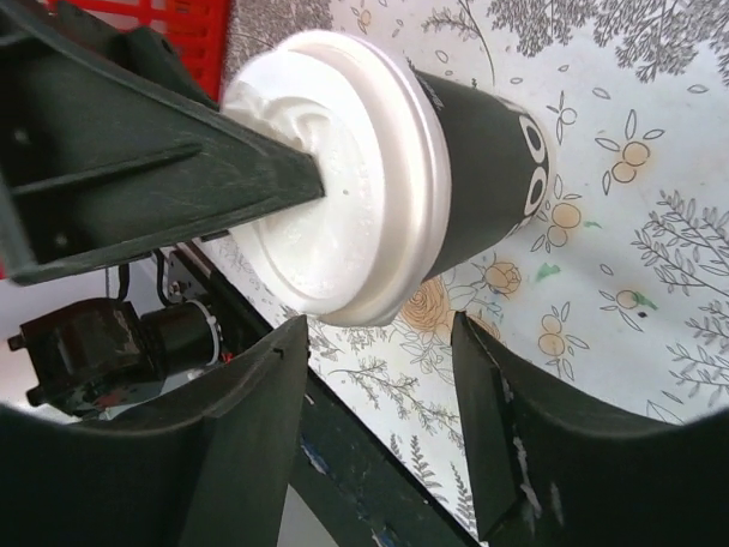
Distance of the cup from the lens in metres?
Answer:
0.119 m
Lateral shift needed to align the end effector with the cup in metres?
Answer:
Right 0.014 m
